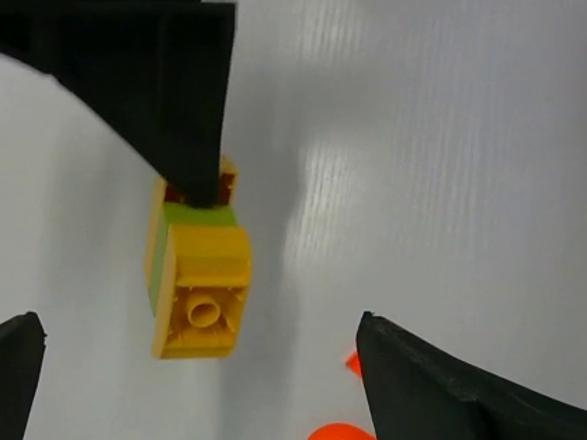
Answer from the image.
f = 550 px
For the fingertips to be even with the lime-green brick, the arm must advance 78 mm.
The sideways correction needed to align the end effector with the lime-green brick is 12 mm left.
